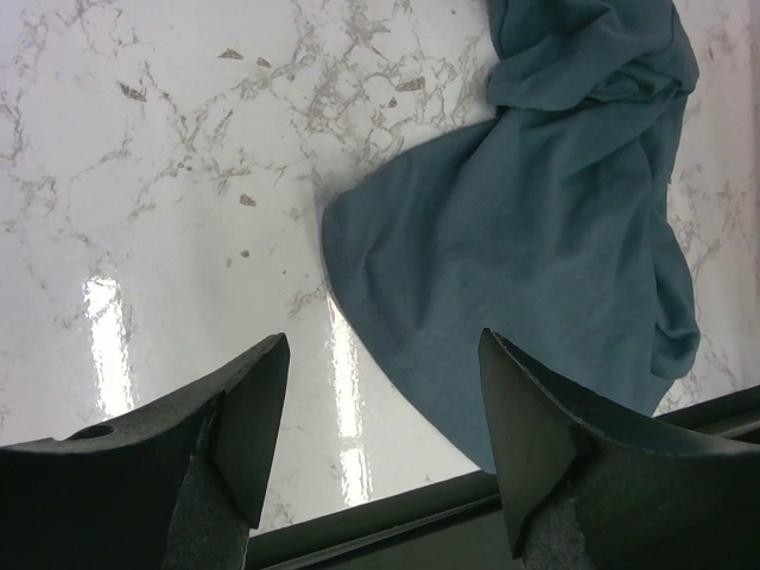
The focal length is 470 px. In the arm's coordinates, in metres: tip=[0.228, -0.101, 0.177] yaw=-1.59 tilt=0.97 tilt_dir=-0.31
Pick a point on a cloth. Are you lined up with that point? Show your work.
Cloth: at (520, 226)
Going straight down, the gripper lands at: (285, 323)
Offset right in the picture ≈ 0.158 m
Offset up in the picture ≈ 0.067 m
Picture right, in the arm's axes = (cos(yaw), sin(yaw)) = (cos(-1.59), sin(-1.59)) = (-0.019, -1.000)
Picture up, in the arm's axes = (-sin(yaw), cos(yaw)) = (1.000, -0.019)
Move = offset right × picture right + offset up × picture up = 0.158 × (-0.019, -1.000) + 0.067 × (1.000, -0.019) = (0.064, -0.159) m
Goal = tip + move = (0.228, -0.101) + (0.064, -0.159) = (0.292, -0.260) m
Distance to move = √(0.064² + (-0.159)²) = 0.171 m
Lined up (within 0.02 m)? 0.171 ≥ 0.02, so no
